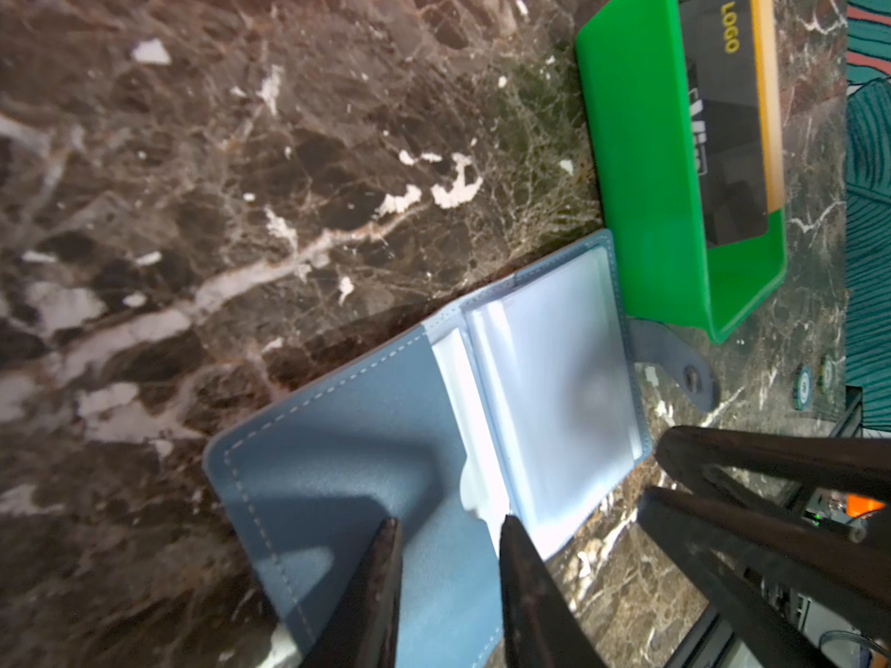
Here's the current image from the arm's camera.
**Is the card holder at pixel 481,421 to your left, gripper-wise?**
no

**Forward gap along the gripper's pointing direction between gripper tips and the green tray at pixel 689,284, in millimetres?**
67mm

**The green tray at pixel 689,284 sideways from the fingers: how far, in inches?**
right 3.6in

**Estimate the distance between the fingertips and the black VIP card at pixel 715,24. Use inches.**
7.4in

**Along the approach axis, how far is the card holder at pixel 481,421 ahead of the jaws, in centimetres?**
3.7cm

